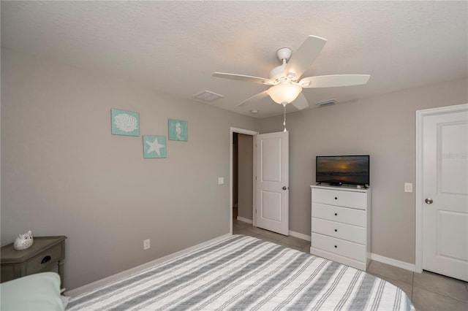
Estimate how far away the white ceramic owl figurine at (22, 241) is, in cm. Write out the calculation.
Edges: (13, 245), (33, 237)
True size ≈ 17.3 cm
Size in the image = √((33 − 13)² + (245 − 237)²) = 22 px
Focal length ≈ 190 px
Depth = focal length × true size ÷ size in the image = 190 × 17.3 ÷ 22 = 149.4 cm
